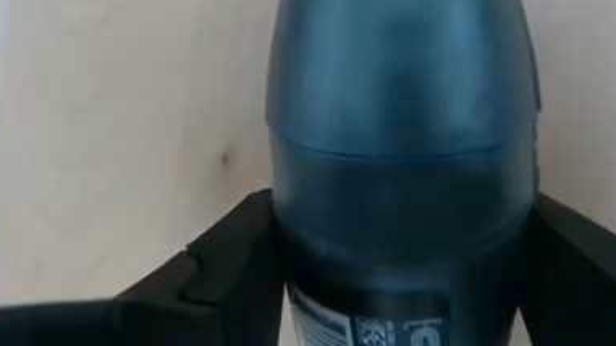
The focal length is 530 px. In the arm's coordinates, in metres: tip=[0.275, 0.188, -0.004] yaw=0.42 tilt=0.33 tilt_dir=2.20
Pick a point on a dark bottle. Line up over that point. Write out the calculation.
Dark bottle: pixel (403, 141)
Going straight down, the gripper lands at: (398, 203)
Gap right in the picture ≈ 0.001 m
Gap up in the picture ≈ 0.016 m
Picture right, in the arm's axes = (cos(yaw), sin(yaw)) = (cos(0.42), sin(0.42)) = (0.913, 0.408)
Picture up, in the arm's axes = (-sin(yaw), cos(yaw)) = (-0.408, 0.913)
Move = gap right · picture right + gap up · picture up = 0.001 · (0.913, 0.408) + 0.016 · (-0.408, 0.913) = (-0.006, 0.015) m
Target = tip + move = (0.275, 0.188) + (-0.006, 0.015) = (0.269, 0.203) m
Length of the move = √((-0.006)² + 0.015²) = 0.016 m
Lined up before moving (within 0.02 m)? 0.016 < 0.02, so yes
